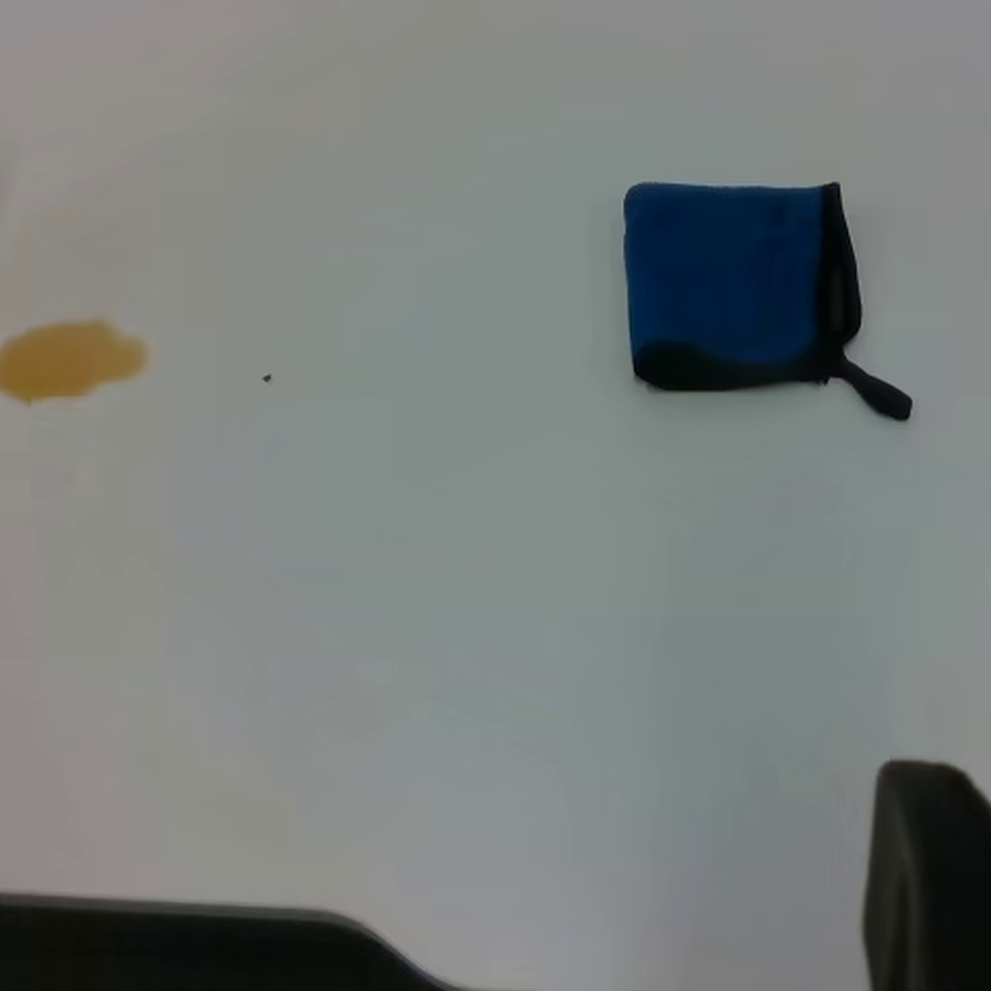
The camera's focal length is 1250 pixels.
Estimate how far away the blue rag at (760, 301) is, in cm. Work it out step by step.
True size ≈ 10.9 cm
Opposite edges: (628, 301), (859, 301)
Apparent size = 859 - 628 = 231 px
Depth = focal length * true size / apparent size = 1250 * 10.9 / 231 = 59.0 cm
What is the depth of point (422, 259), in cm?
62.8
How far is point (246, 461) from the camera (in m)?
0.566
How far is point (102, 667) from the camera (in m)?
0.515
